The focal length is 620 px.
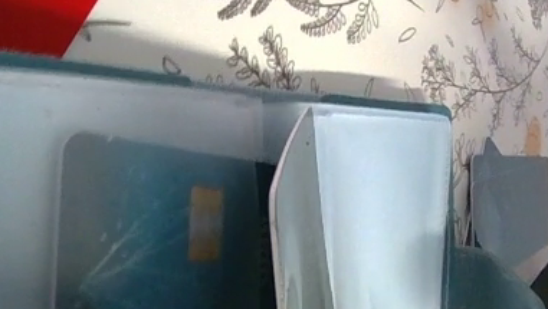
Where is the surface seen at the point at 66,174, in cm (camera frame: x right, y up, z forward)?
(-2.6, -0.3, 7.7)

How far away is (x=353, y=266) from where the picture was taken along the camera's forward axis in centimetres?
13.2

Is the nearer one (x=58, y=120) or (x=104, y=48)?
(x=58, y=120)

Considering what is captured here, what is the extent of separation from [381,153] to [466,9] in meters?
0.09

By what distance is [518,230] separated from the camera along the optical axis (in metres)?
0.24

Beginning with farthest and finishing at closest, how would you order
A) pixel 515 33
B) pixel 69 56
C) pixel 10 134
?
pixel 515 33 > pixel 69 56 > pixel 10 134

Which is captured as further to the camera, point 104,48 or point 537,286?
point 537,286

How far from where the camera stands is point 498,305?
0.551 ft

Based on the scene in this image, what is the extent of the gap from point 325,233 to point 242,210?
24mm

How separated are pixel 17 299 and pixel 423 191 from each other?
107 millimetres

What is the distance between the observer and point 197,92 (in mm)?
98

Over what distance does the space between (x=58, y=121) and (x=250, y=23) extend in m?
0.06

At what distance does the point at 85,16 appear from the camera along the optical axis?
0.313 feet

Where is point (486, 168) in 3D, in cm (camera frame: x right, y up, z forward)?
(7.4, -0.5, 21.6)

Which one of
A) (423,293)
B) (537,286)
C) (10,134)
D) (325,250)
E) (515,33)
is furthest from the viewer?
(515,33)

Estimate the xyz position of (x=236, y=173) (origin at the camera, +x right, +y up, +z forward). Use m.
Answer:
(-0.006, -0.003, 0.105)

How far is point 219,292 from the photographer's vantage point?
10.2 centimetres

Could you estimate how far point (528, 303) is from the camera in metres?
0.16

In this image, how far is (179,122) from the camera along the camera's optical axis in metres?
0.09

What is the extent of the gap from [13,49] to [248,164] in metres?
0.04

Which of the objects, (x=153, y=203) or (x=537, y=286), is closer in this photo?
(x=153, y=203)

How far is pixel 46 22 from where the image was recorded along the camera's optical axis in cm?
9.1

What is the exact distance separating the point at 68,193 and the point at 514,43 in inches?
8.18
